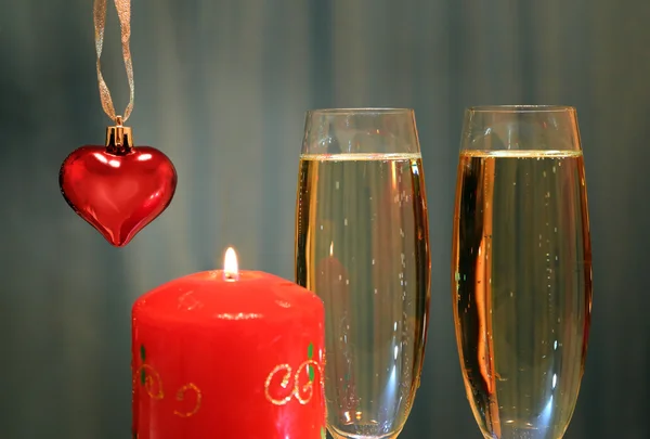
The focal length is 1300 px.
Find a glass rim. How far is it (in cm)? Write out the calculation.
Location: (359, 111)
Opposite edges: (307, 112), (412, 110)
Span in the image = sqrt((412 - 307)^2 + (112 - 110)^2) = 105 px
True span: about 4.6 cm
Depth = focal length * true span / span in the image = 1300 * 4.6 / 105 = 57.0 cm
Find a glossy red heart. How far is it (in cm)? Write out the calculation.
Location: (118, 189)
Opposite edges: (59, 183), (173, 192)
Span in the image = sqrt((173 - 59)^2 + (192 - 183)^2) = 114 px
True span: about 4.9 cm
Depth = focal length * true span / span in the image = 1300 * 4.9 / 114 = 55.9 cm
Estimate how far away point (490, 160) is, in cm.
56.0
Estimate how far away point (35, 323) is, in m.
0.619
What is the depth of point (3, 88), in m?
0.609
